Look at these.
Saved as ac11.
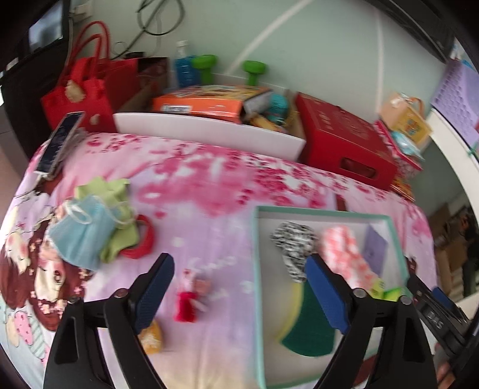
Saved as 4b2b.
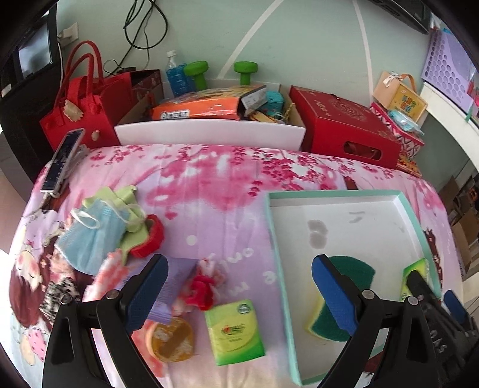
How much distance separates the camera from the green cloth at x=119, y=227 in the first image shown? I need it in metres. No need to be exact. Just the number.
0.19

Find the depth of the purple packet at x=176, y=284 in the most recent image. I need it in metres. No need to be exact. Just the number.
0.14

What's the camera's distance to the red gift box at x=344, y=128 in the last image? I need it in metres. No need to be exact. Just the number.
0.36

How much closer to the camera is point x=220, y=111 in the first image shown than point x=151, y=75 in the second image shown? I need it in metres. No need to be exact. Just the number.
0.11

